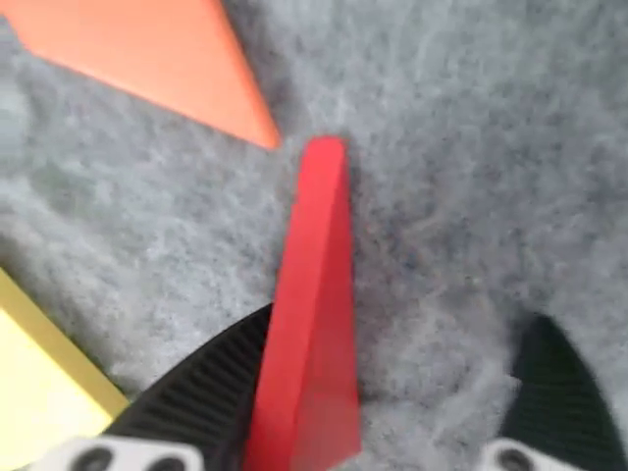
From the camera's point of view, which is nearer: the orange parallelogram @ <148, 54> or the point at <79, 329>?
orange parallelogram @ <148, 54>
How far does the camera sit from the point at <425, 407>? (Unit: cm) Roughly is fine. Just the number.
13
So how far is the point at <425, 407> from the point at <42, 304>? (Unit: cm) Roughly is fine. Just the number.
11
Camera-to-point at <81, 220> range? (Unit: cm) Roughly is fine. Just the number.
10
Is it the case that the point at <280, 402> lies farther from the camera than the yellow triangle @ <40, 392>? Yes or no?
no
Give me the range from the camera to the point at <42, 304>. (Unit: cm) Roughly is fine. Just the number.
11
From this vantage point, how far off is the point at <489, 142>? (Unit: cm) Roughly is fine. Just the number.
9
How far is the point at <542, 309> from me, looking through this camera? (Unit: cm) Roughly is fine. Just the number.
11
